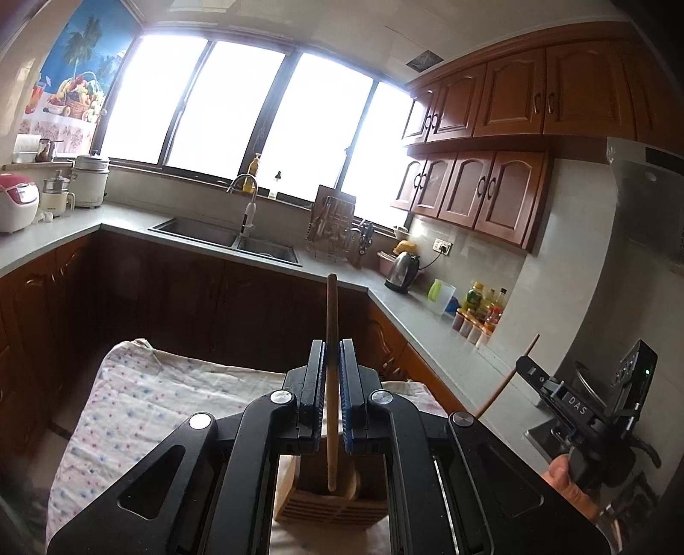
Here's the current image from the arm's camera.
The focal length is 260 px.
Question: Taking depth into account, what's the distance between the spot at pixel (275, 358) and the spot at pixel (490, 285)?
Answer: About 1.2 m, straight-line.

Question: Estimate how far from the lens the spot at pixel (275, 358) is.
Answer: 1.4 m, roughly.

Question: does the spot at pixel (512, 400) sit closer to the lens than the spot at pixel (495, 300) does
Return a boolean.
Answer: True

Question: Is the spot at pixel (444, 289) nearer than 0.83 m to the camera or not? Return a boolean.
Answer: False

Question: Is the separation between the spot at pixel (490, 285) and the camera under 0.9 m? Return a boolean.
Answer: False

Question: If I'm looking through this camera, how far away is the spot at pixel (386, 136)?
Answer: 1.8 m, roughly.

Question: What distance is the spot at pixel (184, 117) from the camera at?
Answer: Approximately 1.4 m.

